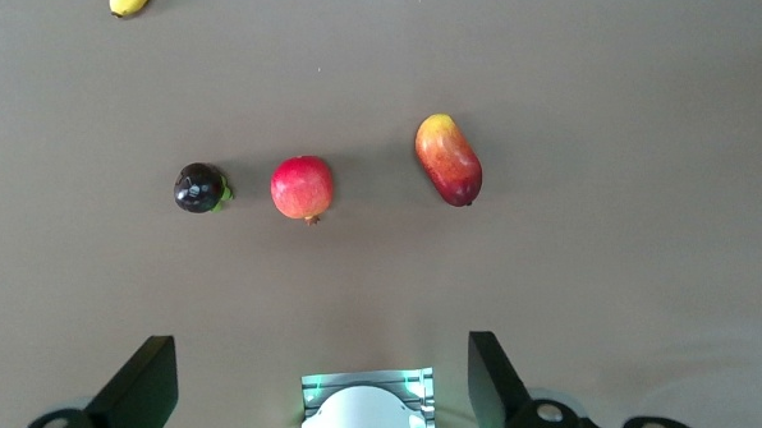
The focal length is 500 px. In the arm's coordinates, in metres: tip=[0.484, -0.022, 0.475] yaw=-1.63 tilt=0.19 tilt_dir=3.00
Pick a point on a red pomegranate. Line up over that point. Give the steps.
Red pomegranate: pixel (302, 187)
Going straight down, the gripper lands at: (354, 102)
Offset right in the picture ≈ -0.062 m
Offset up in the picture ≈ -0.088 m
Picture right, in the arm's axes = (cos(yaw), sin(yaw)) = (cos(-1.63), sin(-1.63)) = (-0.059, -0.998)
Picture up, in the arm's axes = (-sin(yaw), cos(yaw)) = (0.998, -0.059)
Move = offset right · picture right + offset up · picture up = -0.062 · (-0.059, -0.998) + (-0.088) · (0.998, -0.059) = (-0.084, 0.067) m
New position = tip + move = (0.484, -0.022) + (-0.084, 0.067) = (0.400, 0.045) m
Distance to move = √((-0.084)² + 0.067²) = 0.107 m
Lined up to begin with (within 0.02 m)? 0.107 ≥ 0.02, so no
